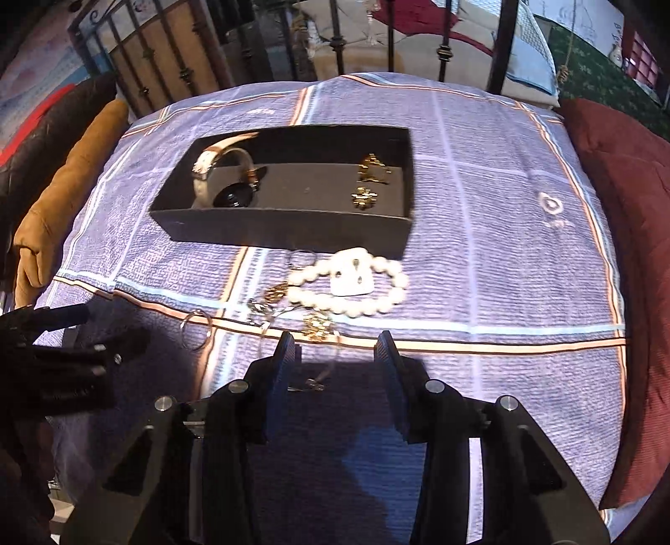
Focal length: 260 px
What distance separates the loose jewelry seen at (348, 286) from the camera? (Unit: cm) 16.0
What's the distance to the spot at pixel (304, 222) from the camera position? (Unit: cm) 15.0
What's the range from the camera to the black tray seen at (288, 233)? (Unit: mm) 164
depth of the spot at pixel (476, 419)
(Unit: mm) 61
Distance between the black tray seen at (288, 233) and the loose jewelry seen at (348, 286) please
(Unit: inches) 2.0
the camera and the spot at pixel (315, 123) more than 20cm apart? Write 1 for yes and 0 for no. 1
